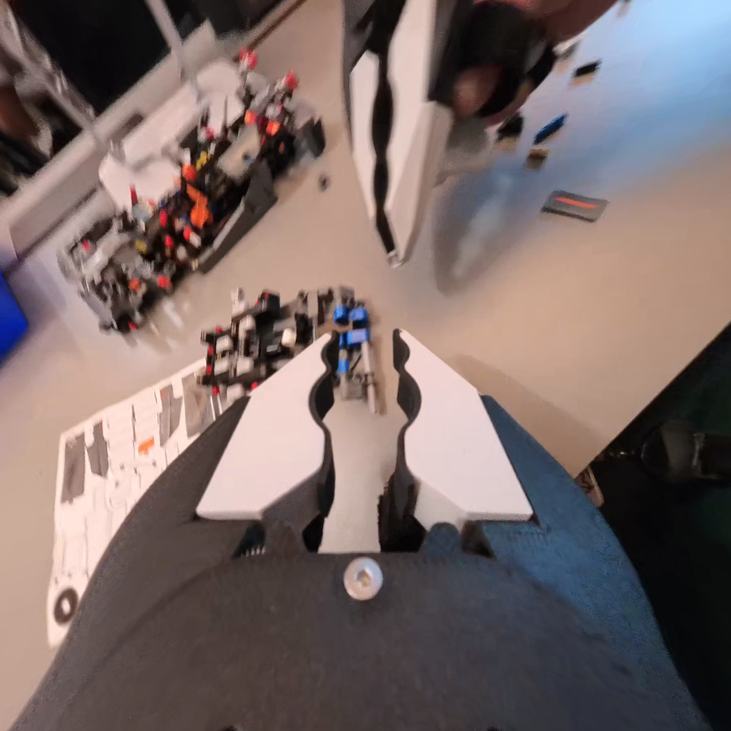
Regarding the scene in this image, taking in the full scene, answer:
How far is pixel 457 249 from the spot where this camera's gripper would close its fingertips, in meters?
0.114

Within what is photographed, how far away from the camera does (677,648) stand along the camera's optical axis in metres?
0.126

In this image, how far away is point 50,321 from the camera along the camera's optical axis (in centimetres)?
33.5

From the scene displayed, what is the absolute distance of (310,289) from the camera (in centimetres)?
24.4

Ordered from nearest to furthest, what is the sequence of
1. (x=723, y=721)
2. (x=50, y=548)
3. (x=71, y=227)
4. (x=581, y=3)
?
(x=723, y=721) → (x=581, y=3) → (x=50, y=548) → (x=71, y=227)

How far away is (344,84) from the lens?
0.174 meters

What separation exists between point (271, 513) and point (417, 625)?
34 mm

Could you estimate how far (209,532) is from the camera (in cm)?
5.9

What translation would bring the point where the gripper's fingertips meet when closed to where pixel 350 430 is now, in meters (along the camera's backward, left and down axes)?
(-0.044, 0.010, 0.057)

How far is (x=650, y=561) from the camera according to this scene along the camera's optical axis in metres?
0.139

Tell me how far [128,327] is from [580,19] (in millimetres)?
383

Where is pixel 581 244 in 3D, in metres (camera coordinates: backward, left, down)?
(-0.192, -0.135, -0.076)

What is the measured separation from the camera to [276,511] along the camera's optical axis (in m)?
0.064

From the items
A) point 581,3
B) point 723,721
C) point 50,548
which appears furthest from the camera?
point 50,548

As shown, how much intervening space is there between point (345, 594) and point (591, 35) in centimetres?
40.4

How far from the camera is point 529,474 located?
0.230ft

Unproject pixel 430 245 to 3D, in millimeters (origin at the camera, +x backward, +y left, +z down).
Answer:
(-225, -48, -88)

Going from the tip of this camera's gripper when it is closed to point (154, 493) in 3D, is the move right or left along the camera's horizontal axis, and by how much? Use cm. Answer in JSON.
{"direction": "left", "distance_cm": 4.5}

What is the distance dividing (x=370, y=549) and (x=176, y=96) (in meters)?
0.591

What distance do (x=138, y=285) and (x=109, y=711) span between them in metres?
0.315

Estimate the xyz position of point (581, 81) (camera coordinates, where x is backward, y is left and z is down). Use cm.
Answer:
(-23.4, -16.5, -21.6)

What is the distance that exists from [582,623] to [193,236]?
0.326 meters

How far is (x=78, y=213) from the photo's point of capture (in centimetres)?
39.8

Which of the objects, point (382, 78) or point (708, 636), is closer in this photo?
point (708, 636)

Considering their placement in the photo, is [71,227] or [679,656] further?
[71,227]

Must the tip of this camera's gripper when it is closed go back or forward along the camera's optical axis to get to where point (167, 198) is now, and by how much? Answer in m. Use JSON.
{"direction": "forward", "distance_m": 0.124}

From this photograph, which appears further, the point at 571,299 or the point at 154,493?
the point at 571,299
